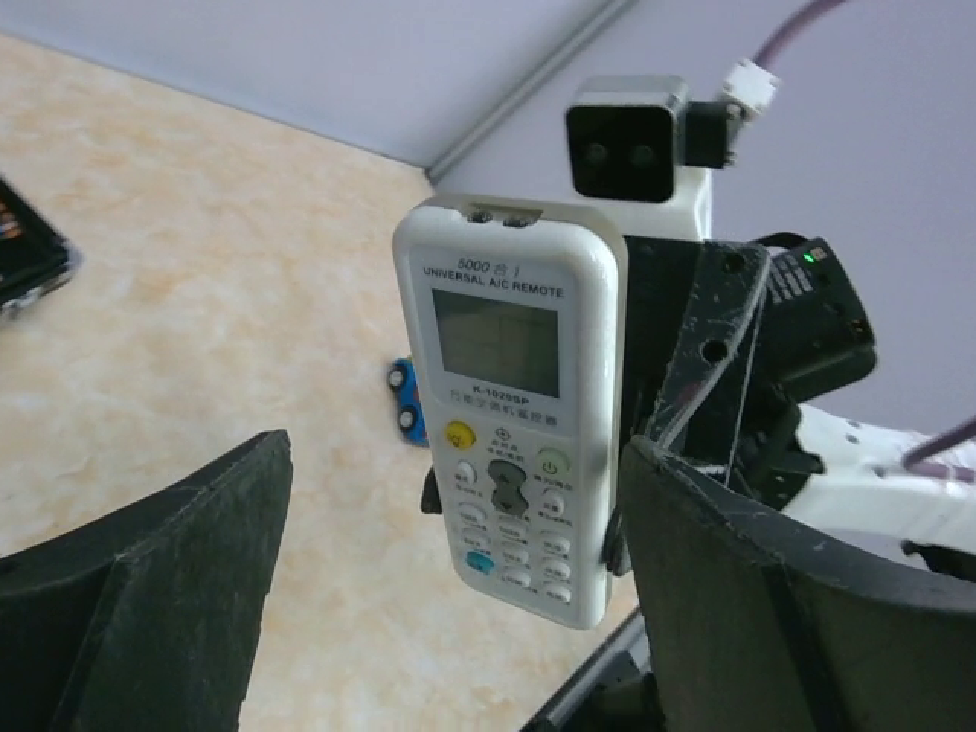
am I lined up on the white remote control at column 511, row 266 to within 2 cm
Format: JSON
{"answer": false}

